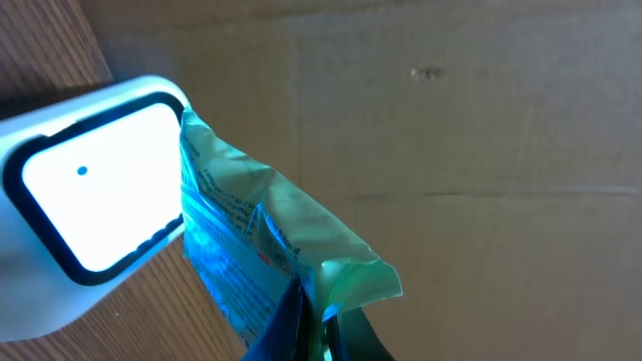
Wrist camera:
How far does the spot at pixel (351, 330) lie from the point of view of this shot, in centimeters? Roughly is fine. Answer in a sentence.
Looking through the camera, the spot at pixel (351, 330) is about 6 centimeters away.
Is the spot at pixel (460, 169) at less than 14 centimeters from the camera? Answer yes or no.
No.
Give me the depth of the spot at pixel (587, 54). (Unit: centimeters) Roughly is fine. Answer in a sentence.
In camera coordinates, the spot at pixel (587, 54) has a depth of 19 centimeters.
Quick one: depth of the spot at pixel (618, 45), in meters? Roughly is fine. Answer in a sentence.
From where the picture was taken, the spot at pixel (618, 45) is about 0.19 meters away.
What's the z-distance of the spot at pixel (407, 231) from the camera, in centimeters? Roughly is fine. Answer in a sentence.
The spot at pixel (407, 231) has a depth from the camera of 28 centimeters.
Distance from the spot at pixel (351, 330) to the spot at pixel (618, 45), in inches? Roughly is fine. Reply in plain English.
Straight-line distance, the spot at pixel (618, 45) to the spot at pixel (351, 330): 9 inches.
